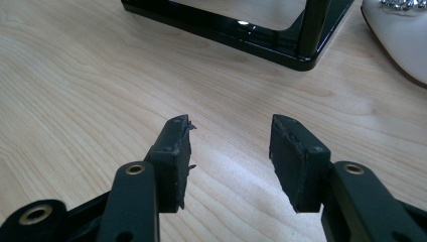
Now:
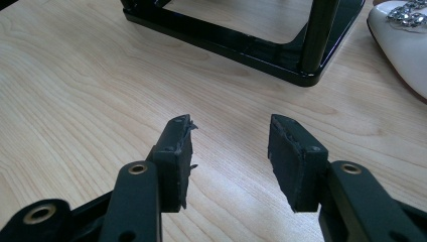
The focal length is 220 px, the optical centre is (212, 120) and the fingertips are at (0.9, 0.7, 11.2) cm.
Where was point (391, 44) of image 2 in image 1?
[384, 29]
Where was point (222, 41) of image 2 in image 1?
[220, 29]
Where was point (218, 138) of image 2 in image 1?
[218, 120]
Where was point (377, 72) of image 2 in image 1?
[370, 56]
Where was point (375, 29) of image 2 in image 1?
[369, 16]
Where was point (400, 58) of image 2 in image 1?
[393, 43]
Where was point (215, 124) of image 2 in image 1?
[215, 107]
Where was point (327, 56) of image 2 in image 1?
[323, 42]
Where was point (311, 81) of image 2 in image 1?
[308, 65]
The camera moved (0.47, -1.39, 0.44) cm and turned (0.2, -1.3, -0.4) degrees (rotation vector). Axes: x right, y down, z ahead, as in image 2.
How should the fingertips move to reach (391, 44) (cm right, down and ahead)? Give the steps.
Same point in image 1: (384, 29)
Lens distortion: small
With the camera's turn undone = (384, 29) rotated by (-0.2, 1.3, 0.4) degrees = (393, 29)
Parallax in y = 29 - 44 = -15 px
Pixels from centre = 29 - 120 = -91 px
Depth = (focal length · move down - pixels from centre · move ahead) / parallax = (220 · (-1.39) - (-91) · 0.44) / (-15) = (-305.8 - (-40.04)) / (-15) = -265.76 / (-15) = 17.7 cm
Right of the camera = (x - centre x) · depth / focal length = (391 - 212) · 17.7 / 220 = 14.4 cm
Down from the camera = (y - centre y) · depth / focal length = (44 - 120) · 17.7 / 220 = -6.1 cm
From the fingertips = (right, down, depth) - fingertips = (14.4, -6.1, 17.7) - (0.9, 0.7, 11.2) = (13.5, -6.8, 6.5) cm
Between the fingers? no
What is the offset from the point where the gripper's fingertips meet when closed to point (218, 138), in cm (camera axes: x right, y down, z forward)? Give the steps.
Same point in image 1: (218, 120)
Lens distortion: small
With the camera's turn undone = (218, 120) rotated by (-0.2, 1.3, 0.4) degrees = (223, 121)
Parallax in y = 121 - 138 = -17 px
Pixels from centre = 121 - 120 = 1 px
Depth = (focal length · move down - pixels from centre · move ahead) / parallax = (220 · (-1.39) - 1 · 0.44) / (-17) = (-305.8 - 0.44) / (-17) = -306.24 / (-17) = 18.0 cm
Right of the camera = (x - centre x) · depth / focal length = (218 - 212) · 18.0 / 220 = 0.5 cm
Down from the camera = (y - centre y) · depth / focal length = (138 - 120) · 18.0 / 220 = 1.5 cm
From the fingertips = (right, down, depth) - fingertips = (0.5, 1.5, 18.0) - (0.9, 0.7, 11.2) = (-0.4, 0.8, 6.8) cm
Between the fingers? no
